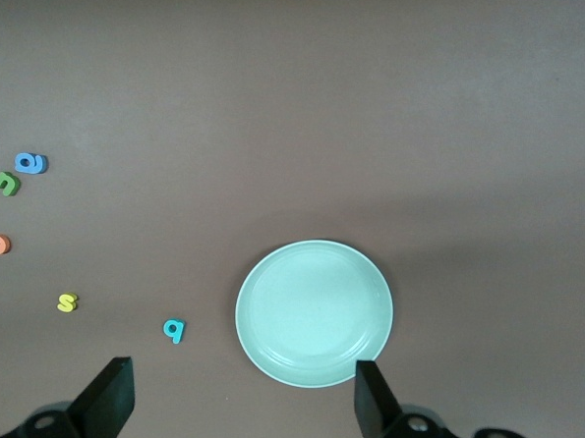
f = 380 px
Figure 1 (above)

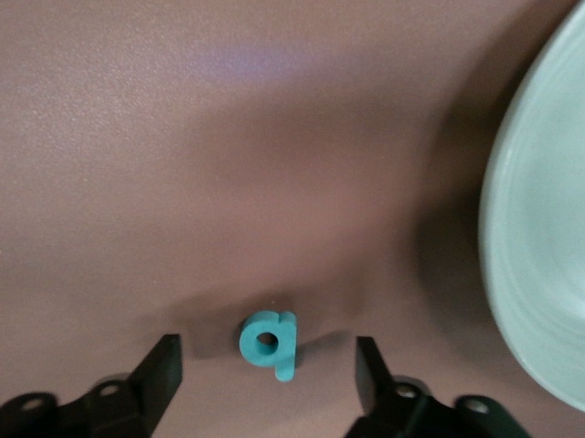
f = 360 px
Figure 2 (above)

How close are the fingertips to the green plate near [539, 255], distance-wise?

12.2 cm

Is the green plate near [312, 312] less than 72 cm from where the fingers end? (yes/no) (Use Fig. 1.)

yes

